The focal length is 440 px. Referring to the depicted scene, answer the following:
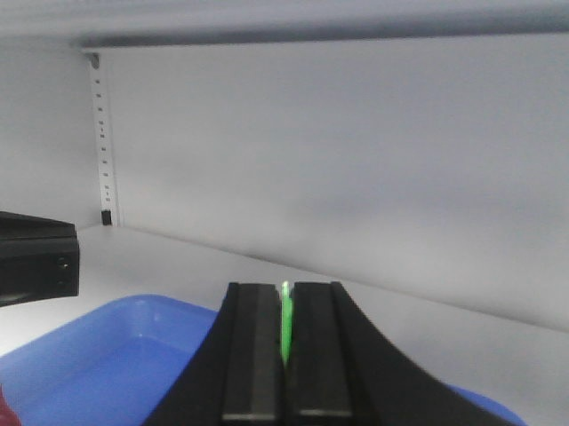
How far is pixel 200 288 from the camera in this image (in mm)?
483

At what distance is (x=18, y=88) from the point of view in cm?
55.6

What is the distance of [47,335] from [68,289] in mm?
170

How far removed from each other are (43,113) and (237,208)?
11.30 inches

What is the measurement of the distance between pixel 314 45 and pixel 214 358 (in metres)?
0.443

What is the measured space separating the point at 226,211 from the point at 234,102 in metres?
0.143

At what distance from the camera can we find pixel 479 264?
0.444 meters

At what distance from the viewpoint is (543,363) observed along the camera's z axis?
0.364 meters

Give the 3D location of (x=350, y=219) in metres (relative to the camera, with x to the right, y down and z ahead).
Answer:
(0.076, 0.025, 0.501)

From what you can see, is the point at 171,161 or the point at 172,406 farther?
the point at 171,161

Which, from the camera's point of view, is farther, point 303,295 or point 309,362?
point 303,295

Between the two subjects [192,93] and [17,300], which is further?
[192,93]

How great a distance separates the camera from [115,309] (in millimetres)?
375

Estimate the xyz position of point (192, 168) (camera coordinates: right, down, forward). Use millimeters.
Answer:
(-123, -40, 596)

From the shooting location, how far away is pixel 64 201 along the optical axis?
2.079ft

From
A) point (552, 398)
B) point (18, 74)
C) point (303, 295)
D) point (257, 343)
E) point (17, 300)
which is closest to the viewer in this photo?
point (257, 343)

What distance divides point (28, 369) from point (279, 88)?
1.183 ft

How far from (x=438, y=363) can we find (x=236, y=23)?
351 millimetres

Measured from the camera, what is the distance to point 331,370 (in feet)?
0.280

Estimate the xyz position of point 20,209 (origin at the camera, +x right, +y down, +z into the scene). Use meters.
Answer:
(-0.342, 0.015, 0.580)

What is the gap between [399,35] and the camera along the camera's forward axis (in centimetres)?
44.0

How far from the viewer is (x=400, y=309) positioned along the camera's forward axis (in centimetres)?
44.5

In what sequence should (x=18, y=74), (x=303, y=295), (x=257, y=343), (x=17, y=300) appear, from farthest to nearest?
1. (x=18, y=74)
2. (x=17, y=300)
3. (x=303, y=295)
4. (x=257, y=343)
